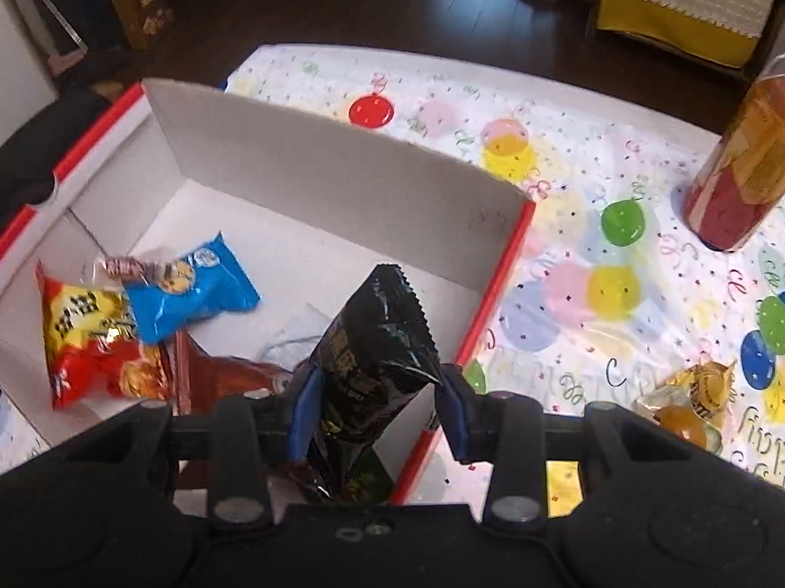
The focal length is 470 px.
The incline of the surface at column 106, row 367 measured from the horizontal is 86°.
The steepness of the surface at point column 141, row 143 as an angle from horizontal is 87°.
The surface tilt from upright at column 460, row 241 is 2°.
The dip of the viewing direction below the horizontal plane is 63°.
